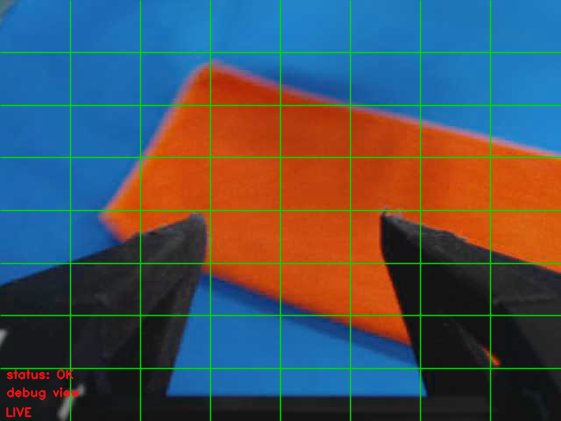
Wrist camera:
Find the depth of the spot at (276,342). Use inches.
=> 11.6
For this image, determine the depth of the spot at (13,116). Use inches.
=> 14.6
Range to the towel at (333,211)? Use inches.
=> 13.1
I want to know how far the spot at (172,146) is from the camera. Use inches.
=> 14.1
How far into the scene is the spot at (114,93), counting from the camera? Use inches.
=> 15.1
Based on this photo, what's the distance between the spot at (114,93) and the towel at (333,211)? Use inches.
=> 6.8
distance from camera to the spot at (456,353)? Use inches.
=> 4.6
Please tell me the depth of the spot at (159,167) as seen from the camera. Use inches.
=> 13.8
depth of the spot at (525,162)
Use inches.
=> 13.7
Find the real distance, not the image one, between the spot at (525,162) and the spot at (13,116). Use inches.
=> 13.1
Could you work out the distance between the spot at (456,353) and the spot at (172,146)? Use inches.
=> 10.7
